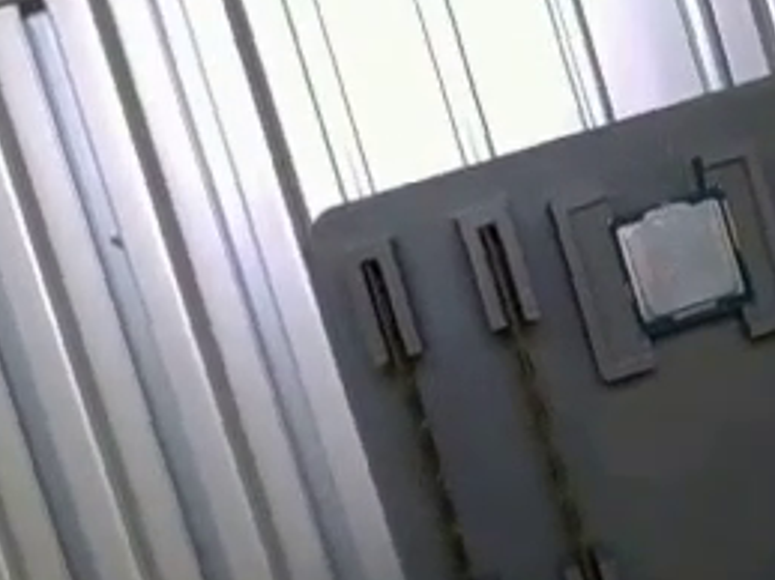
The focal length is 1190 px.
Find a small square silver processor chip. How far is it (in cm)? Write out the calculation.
Location: (680, 249)
Endpoints: (665, 203), (697, 315)
Apparent size = √((697 − 665)² + (315 − 203)²) = 116 px
Real size ≈ 3.5 cm
Depth = focal length × real size ÷ apparent size = 1190 × 3.5 ÷ 116 = 35.9 cm
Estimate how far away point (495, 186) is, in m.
0.362
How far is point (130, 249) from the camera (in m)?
0.368
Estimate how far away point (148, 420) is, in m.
0.371
